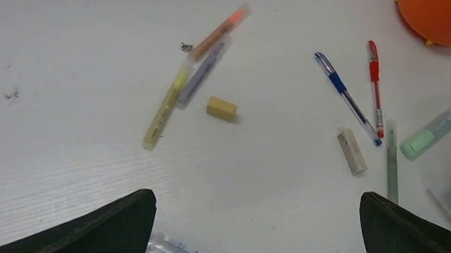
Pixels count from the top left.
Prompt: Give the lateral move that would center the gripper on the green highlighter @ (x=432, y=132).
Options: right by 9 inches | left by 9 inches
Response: right by 9 inches

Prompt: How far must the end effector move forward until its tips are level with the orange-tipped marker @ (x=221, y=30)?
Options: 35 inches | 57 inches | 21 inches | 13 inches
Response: 13 inches

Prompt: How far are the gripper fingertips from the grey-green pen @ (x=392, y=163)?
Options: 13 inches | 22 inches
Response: 13 inches

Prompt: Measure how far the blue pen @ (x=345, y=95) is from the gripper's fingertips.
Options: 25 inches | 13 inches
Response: 13 inches

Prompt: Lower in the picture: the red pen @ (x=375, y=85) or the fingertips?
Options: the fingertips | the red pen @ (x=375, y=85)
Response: the fingertips

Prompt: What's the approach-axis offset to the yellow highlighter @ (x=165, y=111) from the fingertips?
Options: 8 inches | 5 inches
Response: 8 inches

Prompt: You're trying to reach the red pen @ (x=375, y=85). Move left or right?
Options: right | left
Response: right

